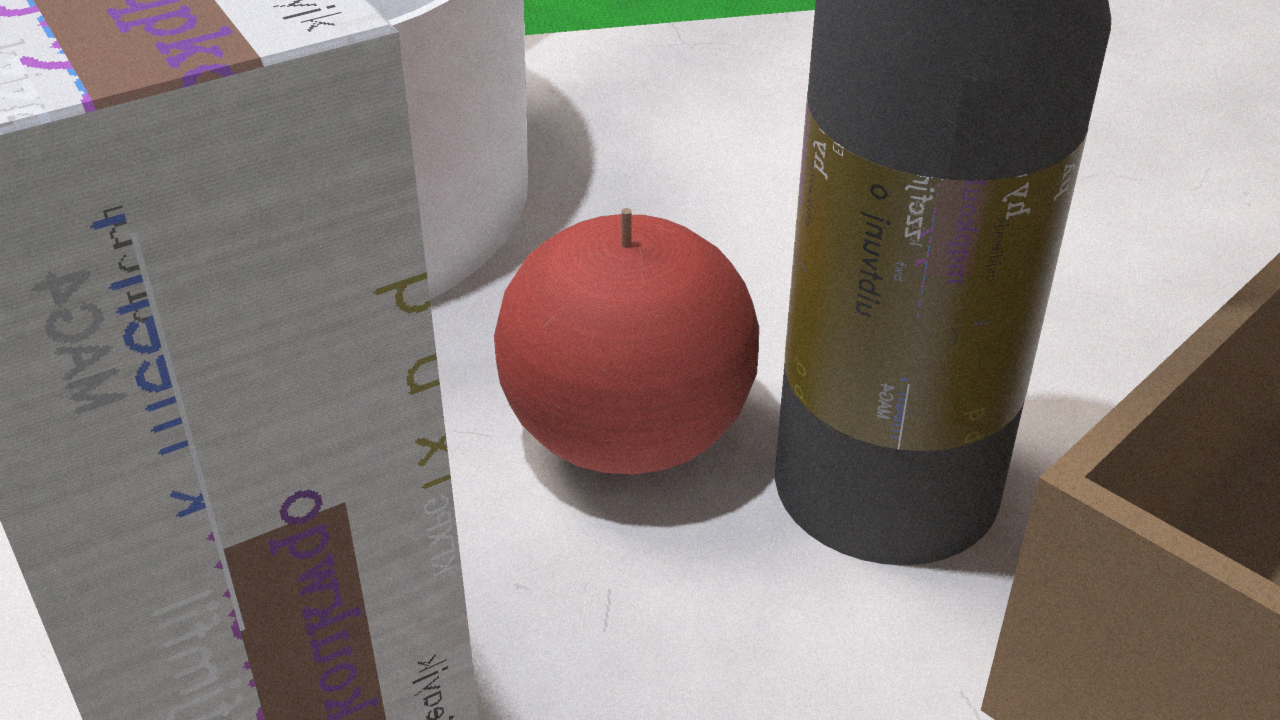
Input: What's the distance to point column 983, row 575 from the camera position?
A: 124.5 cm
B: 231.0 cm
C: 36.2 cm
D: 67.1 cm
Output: C
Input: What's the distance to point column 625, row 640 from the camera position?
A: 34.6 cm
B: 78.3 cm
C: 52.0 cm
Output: A
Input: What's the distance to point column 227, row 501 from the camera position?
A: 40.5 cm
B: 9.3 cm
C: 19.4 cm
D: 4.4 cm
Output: C
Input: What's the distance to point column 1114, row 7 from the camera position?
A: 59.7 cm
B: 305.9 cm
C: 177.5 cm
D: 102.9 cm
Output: A
